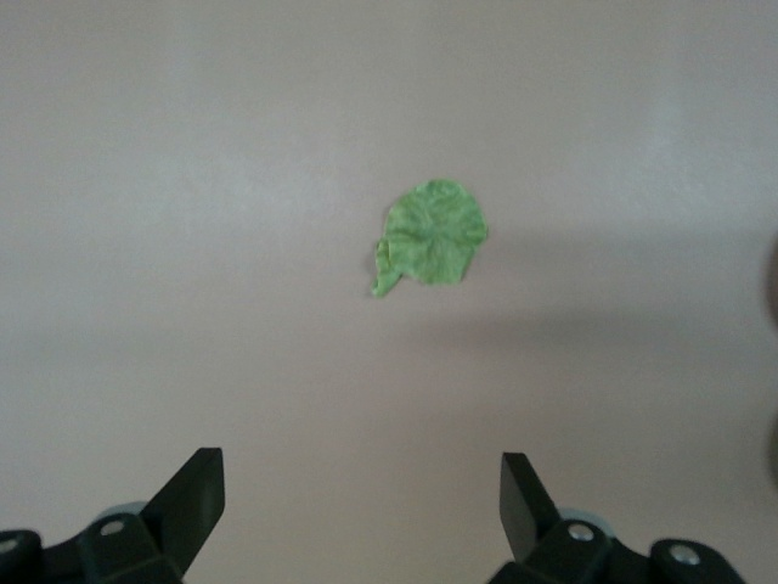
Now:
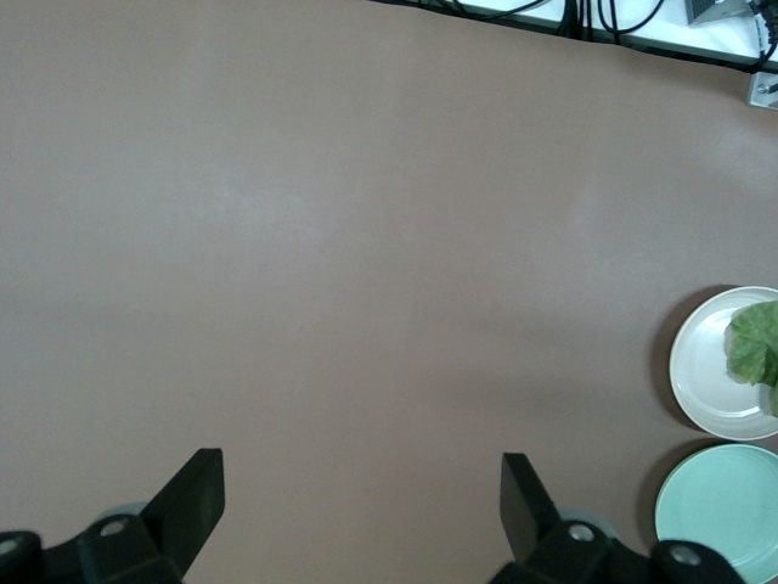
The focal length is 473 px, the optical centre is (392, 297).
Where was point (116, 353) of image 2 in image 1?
[164, 387]
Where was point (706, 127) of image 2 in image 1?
out of view
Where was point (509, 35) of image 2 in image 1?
out of view
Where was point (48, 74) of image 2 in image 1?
[17, 90]
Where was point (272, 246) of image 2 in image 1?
[310, 239]
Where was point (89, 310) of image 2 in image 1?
[125, 347]
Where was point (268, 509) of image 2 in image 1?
[359, 521]
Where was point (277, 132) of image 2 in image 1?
[289, 105]
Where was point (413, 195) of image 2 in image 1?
[460, 149]
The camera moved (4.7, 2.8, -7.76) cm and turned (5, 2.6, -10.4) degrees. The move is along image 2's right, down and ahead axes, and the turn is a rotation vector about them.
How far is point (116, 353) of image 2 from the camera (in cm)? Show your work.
Match in image 1: (164, 387)
Lens distortion: small
Without the rotation = (164, 387) rotated by (-5, -2.6, 10.4) degrees = (116, 386)
Parallax in y = 386 - 353 = 33 px
Pixels from centre = 386 - 297 = 89 px
Depth = (focal length * move down - pixels from centre * move ahead) / parallax = (473 * 2.8 - 89 * (-7.76)) / 33 = (1324.4 - (-690.64)) / 33 = 2015.04 / 33 = 61.1 cm
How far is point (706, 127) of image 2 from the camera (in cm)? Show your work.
Match in image 1: out of view, so can't triangulate
Depth by eye ≈ 59.4 cm
